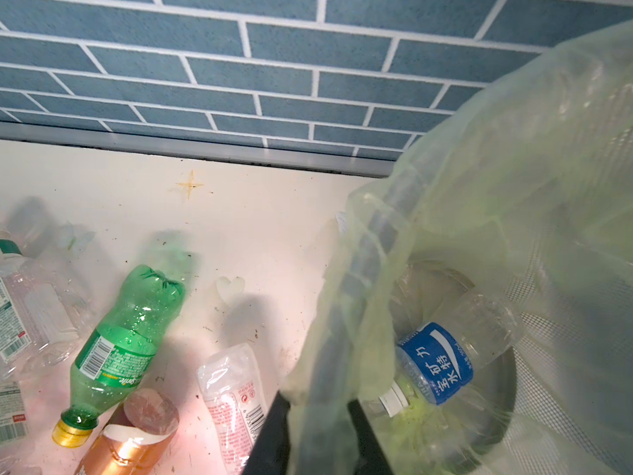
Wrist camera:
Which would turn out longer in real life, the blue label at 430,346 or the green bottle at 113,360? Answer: green bottle
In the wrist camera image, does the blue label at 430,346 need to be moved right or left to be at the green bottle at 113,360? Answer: left
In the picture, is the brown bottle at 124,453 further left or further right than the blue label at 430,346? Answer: left
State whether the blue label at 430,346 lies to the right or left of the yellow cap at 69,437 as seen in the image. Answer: right
